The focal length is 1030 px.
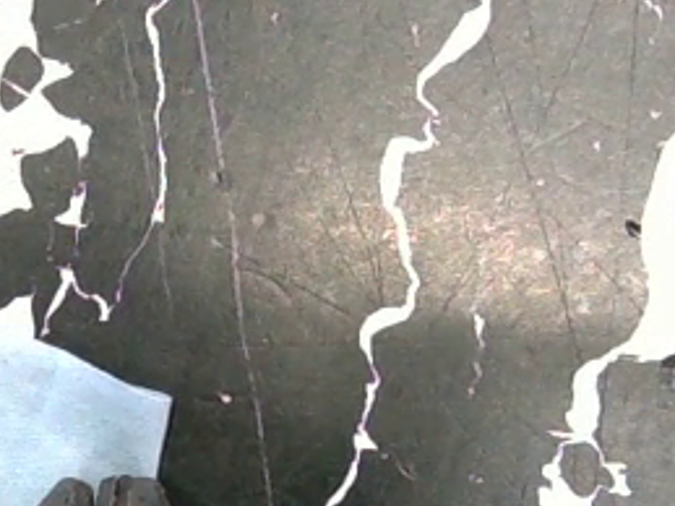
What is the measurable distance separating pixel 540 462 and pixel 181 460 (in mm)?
50

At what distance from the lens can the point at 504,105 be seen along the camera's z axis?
0.495ft

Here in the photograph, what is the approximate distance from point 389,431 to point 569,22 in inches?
2.40

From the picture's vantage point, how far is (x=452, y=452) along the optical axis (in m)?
0.146

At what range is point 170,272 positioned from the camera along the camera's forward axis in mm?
151

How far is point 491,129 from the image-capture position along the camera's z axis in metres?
0.151

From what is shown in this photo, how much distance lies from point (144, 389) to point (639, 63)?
0.081 metres

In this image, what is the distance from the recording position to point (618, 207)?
148mm

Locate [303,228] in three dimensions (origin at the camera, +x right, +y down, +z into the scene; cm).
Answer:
(-0.5, -0.3, 15.1)

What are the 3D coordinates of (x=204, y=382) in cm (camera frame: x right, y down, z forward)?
(-1.9, 1.9, 14.9)

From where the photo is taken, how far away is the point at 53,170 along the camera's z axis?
15.4 centimetres

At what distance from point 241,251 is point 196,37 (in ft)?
0.106

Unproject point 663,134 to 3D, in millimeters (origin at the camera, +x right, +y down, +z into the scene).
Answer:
(42, -15, 149)

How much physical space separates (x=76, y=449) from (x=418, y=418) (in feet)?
0.165

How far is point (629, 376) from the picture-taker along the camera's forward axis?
0.146 metres

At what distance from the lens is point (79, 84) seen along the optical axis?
0.509ft

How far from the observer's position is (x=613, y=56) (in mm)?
151

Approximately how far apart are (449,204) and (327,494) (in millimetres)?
44
